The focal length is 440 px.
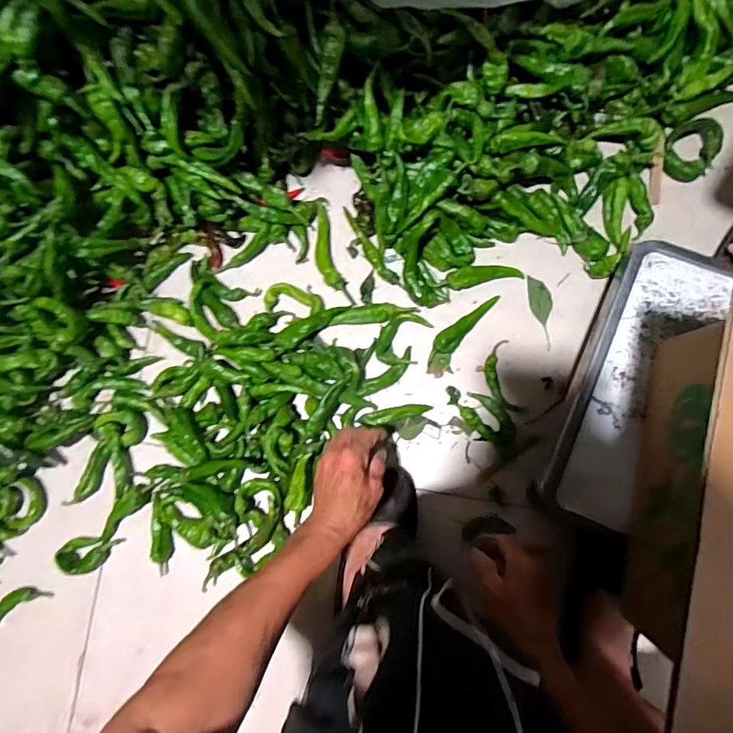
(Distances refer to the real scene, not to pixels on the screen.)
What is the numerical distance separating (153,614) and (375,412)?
16.31 inches

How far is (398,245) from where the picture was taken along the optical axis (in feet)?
1.998

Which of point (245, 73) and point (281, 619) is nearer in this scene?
point (281, 619)

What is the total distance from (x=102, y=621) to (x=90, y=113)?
2.119 feet

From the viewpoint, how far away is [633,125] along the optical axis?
57.4 centimetres

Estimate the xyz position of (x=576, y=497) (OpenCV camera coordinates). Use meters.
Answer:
(0.228, 0.143, 0.482)

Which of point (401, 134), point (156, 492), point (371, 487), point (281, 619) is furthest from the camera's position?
point (156, 492)

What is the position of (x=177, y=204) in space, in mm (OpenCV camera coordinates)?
(-256, -220, 599)

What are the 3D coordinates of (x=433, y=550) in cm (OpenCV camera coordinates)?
(8.8, 24.2, 58.3)

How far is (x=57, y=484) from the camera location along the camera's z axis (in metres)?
0.636

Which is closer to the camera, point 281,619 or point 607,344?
point 281,619

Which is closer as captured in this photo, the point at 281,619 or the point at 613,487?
the point at 281,619

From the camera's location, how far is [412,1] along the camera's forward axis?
497 mm

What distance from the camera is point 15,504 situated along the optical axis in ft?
2.055

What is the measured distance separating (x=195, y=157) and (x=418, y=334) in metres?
0.363

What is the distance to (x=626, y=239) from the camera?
1.897ft

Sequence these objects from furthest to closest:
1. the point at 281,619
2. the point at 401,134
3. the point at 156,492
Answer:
1. the point at 156,492
2. the point at 401,134
3. the point at 281,619

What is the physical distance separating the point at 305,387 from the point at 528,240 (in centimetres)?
36.4

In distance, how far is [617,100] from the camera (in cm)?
58.9

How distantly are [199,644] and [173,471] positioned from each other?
13.16 inches

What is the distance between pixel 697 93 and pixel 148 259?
0.775 m

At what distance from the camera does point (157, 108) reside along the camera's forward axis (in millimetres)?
509

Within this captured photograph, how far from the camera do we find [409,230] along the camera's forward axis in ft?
1.909
